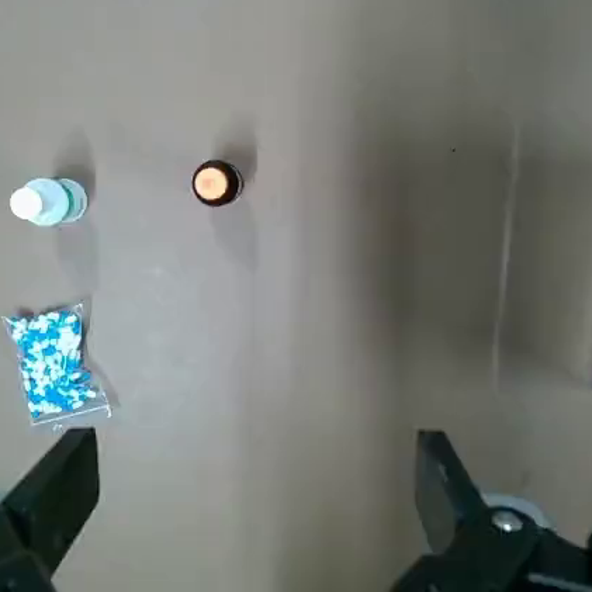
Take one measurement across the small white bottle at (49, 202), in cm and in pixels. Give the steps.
True size ~ 4.8 cm
Opposite edges: (49, 177), (49, 227)
Apparent size = 227 - 177 = 50 px
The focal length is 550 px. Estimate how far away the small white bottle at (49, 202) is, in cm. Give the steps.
Depth = focal length * true size / apparent size = 550 * 4.8 / 50 = 52.8 cm
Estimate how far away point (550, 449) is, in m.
0.642
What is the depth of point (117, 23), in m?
0.569
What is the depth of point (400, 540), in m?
0.654
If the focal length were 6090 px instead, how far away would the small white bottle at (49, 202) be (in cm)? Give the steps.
Depth = focal length * true size / apparent size = 6090 * 4.8 / 50 = 584.6 cm
